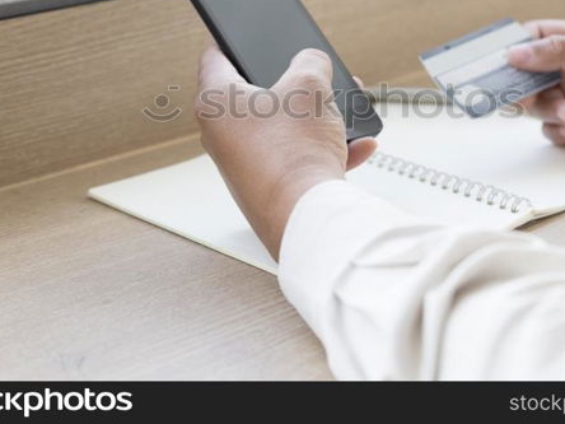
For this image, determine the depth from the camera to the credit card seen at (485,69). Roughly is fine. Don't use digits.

One thousand nine millimetres.

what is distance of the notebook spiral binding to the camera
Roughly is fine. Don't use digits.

Nine hundred forty-seven millimetres.

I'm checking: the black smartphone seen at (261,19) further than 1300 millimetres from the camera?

No.

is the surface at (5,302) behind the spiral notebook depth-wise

No.

